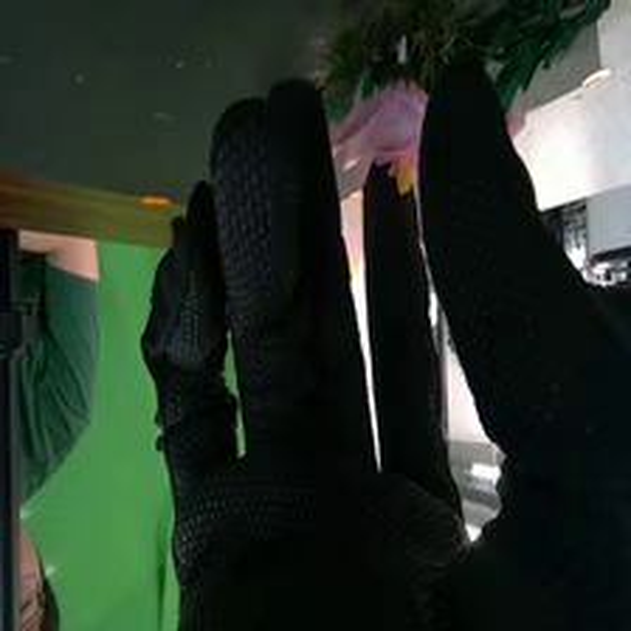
[request] Who is nearer to the camera, point (57, 40) or point (38, 88)?
[reply] Point (57, 40), I think.
[request] Would point (556, 91) be more than 280 mm from the camera in this shot? Reply YES or NO.
[reply] NO
[request] Along the viewing direction, how far away is point (201, 46)? A rough figure will do.
[reply] I'd say 151 mm.
[request] How much larger is the depth of point (74, 511) than that of point (71, 91)? A rough figure will do.
[reply] Approximately 872 mm.
[request] Let me know the depth of point (102, 314). A rough figure will do.
[reply] 1099 mm or so.
[request] What is the Euclidean distance between point (71, 91) and point (201, 46)? A rough figure will do.
[reply] roughly 77 mm
[request] How far do you reckon point (556, 91) is from point (102, 314)? A rough figure will do.
[reply] ~1274 mm
